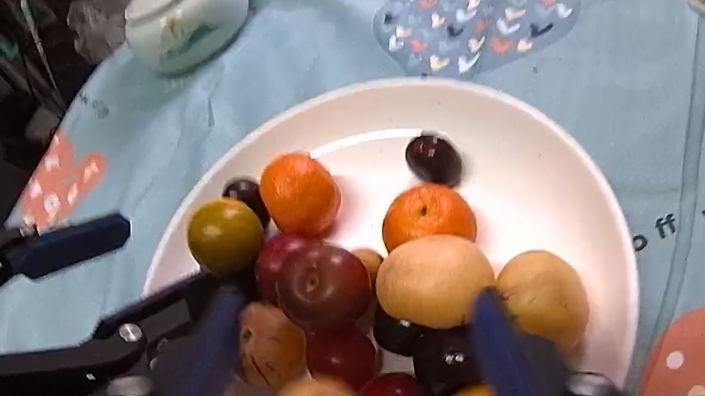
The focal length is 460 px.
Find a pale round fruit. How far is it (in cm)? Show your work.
Position in the image: (430, 284)
Edge pixels: (376, 281), (494, 281)
Size in pixels = 494 - 376 = 118 px
Real size ≈ 4.5 cm
Distance = focal length * real size / size in pixels = 460 * 4.5 / 118 = 17.5 cm
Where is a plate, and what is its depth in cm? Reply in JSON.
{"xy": [533, 187], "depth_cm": 22.2}
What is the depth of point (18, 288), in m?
0.333
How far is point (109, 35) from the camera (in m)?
1.000
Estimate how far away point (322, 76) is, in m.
0.355
